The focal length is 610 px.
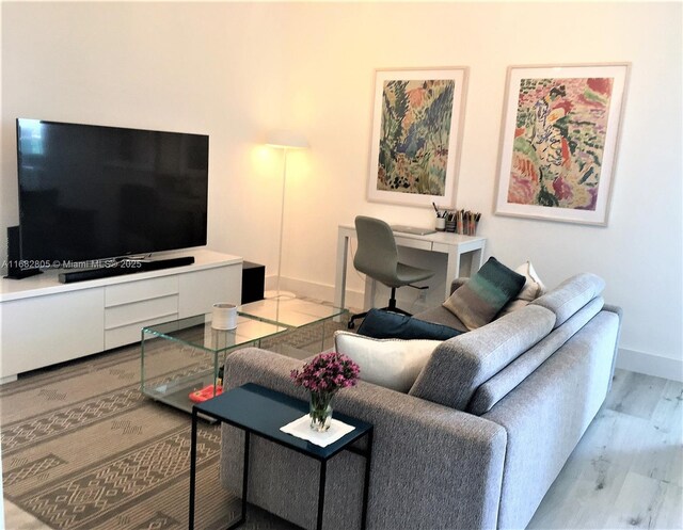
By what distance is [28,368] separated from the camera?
3277 millimetres

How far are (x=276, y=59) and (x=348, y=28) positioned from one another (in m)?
0.71

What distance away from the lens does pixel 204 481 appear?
2422mm

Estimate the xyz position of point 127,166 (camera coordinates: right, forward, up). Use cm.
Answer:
(-134, 380, 62)

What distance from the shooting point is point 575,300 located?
2.74 m

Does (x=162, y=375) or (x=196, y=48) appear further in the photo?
(x=196, y=48)

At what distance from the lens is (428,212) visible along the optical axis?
4.85 m

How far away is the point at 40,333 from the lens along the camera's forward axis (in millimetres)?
3297

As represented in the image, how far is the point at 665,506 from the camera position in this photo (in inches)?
96.7

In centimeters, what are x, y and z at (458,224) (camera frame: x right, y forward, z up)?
(89, 462, 31)

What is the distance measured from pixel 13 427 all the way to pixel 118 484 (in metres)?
0.75

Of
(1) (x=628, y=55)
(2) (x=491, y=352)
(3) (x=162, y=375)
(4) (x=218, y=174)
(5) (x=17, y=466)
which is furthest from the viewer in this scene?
(4) (x=218, y=174)

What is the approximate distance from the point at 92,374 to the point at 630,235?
11.4 ft

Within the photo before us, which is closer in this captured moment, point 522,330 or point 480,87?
point 522,330

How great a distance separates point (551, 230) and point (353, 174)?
1.72 metres

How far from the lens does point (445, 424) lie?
5.64ft

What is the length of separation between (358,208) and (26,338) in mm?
2817

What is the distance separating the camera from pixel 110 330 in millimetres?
3678

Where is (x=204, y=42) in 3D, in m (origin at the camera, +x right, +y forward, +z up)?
(-1.04, 4.62, 1.70)

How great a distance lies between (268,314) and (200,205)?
128 cm

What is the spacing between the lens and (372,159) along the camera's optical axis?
16.5 ft

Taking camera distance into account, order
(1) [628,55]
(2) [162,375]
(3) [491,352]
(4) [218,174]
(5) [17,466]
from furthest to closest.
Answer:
(4) [218,174] → (1) [628,55] → (2) [162,375] → (5) [17,466] → (3) [491,352]

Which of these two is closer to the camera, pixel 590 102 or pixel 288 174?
pixel 590 102
